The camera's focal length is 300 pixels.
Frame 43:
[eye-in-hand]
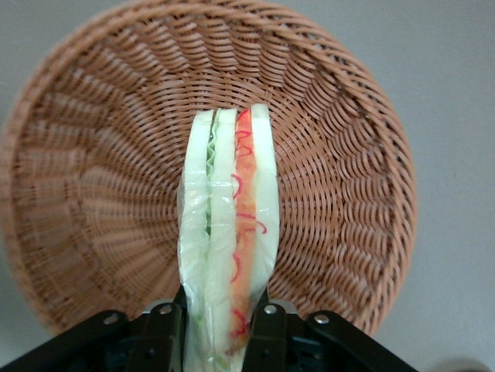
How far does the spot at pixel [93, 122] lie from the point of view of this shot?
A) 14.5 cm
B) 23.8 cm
B)
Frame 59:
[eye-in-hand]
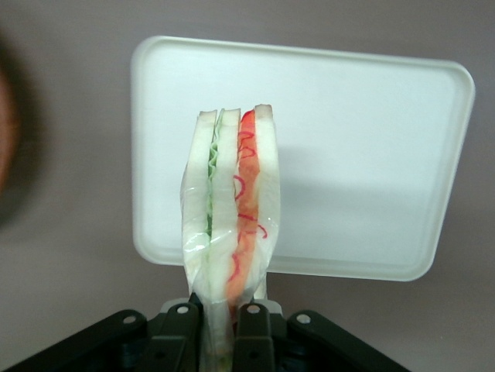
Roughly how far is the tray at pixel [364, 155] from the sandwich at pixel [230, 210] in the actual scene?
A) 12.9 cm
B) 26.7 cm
B)
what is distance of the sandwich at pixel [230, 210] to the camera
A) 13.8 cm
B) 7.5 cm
A)
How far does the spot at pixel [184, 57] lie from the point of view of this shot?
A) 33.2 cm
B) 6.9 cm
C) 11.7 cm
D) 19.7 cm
A)
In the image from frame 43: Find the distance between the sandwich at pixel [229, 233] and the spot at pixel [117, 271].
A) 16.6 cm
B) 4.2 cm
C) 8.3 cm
A)
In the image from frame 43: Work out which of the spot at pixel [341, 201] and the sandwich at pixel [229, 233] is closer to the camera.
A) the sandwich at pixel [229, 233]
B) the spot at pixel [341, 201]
A)
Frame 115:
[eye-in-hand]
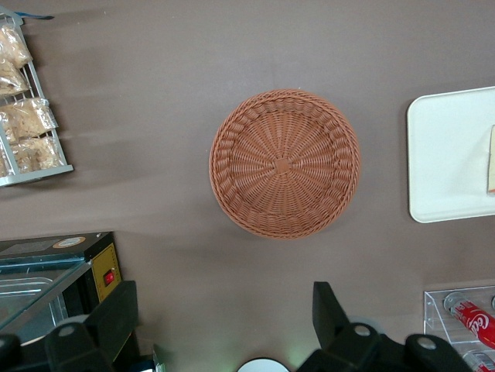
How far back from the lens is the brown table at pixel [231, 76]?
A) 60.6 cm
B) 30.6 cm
A)
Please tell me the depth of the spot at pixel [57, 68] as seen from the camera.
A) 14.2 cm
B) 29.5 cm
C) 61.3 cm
C)
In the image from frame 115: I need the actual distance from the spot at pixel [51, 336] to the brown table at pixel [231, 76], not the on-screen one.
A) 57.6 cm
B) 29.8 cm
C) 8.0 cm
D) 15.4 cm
A)
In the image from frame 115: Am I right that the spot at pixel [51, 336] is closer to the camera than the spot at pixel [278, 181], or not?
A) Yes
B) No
A)
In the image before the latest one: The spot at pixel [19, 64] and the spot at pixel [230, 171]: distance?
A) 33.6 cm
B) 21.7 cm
A)
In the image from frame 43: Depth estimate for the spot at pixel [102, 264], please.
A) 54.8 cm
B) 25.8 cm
B)
